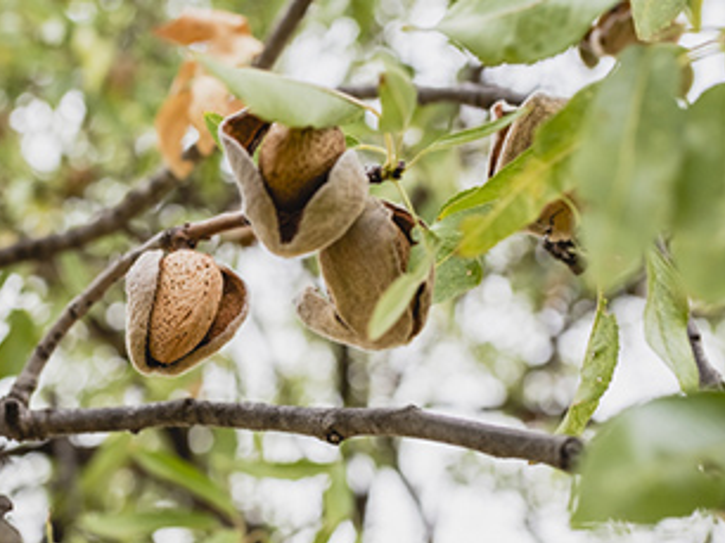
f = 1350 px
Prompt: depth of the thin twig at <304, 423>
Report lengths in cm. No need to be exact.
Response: 41 centimeters

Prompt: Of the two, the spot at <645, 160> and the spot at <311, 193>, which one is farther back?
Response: the spot at <311, 193>

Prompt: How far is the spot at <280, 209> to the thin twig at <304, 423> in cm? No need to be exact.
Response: 7 centimeters

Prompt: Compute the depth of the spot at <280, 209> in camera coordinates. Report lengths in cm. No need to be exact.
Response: 39 centimeters

